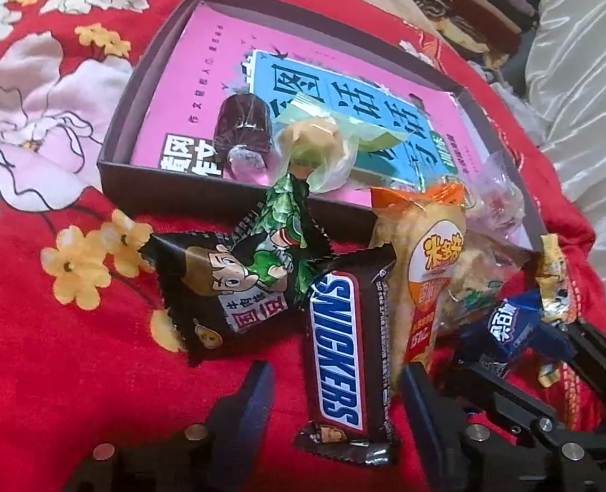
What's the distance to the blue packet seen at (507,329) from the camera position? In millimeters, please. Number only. 118
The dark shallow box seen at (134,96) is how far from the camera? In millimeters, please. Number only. 126
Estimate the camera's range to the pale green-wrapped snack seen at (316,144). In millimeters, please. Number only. 147
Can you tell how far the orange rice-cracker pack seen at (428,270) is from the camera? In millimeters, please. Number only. 108
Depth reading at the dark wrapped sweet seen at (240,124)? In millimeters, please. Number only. 141
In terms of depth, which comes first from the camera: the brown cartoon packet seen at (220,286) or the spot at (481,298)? brown cartoon packet seen at (220,286)
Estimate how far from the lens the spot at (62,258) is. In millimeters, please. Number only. 91
